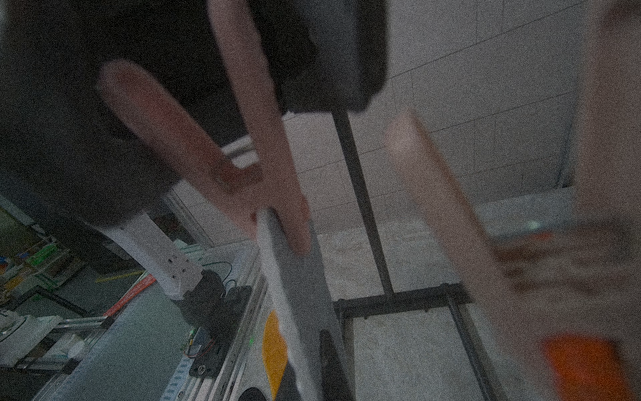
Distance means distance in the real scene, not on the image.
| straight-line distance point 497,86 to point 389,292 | 0.43 m |
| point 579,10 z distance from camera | 0.36 m |
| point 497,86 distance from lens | 0.44 m |
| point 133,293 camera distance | 0.80 m |
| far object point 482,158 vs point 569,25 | Point 482,158 |
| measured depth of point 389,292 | 0.39 m |
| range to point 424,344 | 0.36 m |
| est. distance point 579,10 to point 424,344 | 0.56 m |
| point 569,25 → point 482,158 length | 0.23 m |
